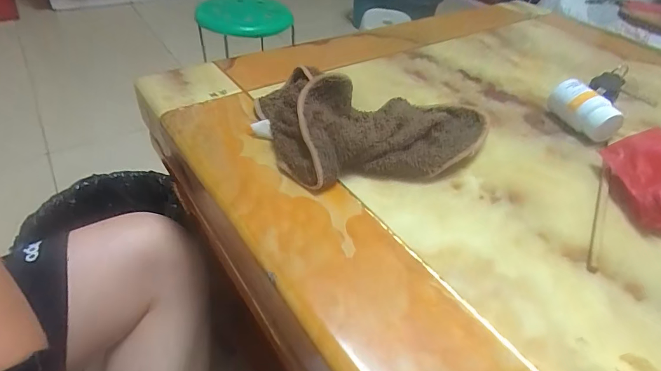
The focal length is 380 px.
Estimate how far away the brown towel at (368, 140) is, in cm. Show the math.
Edge pixels: (255, 98), (468, 156)
Actual size ≈ 21.8 cm
Size in the image = √((468 − 255)² + (156 − 98)²) = 221 px
Depth = focal length × actual size ÷ size in the image = 380 × 21.8 ÷ 221 = 37.5 cm
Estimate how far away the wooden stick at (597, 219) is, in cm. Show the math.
Edge pixels: (605, 167), (591, 272)
Actual size ≈ 9.1 cm
Size in the image = √((605 − 591)² + (272 − 167)²) = 106 px
Depth = focal length × actual size ÷ size in the image = 380 × 9.1 ÷ 106 = 32.6 cm
